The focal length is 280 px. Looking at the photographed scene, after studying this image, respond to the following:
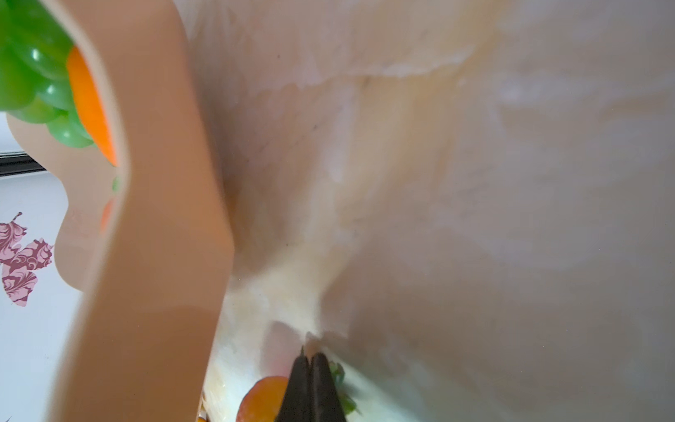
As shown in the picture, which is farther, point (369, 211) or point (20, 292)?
point (20, 292)

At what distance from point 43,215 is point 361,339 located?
825mm

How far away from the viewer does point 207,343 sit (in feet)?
0.221

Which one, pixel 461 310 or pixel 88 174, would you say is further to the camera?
pixel 88 174

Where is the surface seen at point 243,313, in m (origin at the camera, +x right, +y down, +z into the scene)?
(-0.053, 0.053, 0.150)

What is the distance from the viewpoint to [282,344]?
0.126 meters

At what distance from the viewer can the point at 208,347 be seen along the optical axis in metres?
0.068

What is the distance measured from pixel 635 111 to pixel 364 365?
0.278 ft

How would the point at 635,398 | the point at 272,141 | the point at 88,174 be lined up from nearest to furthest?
the point at 635,398
the point at 272,141
the point at 88,174

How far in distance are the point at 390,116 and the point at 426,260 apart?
0.033 m

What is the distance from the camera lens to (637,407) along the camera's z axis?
5.0 cm

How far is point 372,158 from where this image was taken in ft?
0.234

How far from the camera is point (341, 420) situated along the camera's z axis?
6.7 cm

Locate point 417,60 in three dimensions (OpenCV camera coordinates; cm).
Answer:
(1.6, -2.9, 5.9)

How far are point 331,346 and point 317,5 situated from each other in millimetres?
100

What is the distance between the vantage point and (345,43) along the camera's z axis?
6.8cm

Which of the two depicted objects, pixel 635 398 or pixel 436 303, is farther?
pixel 436 303

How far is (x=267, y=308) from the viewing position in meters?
0.129

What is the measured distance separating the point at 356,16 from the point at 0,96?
0.103 meters

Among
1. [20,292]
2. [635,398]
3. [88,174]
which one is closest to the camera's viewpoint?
[635,398]

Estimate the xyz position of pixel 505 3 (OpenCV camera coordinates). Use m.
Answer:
(0.027, -0.032, 0.049)

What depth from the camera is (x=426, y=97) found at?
2.35 inches
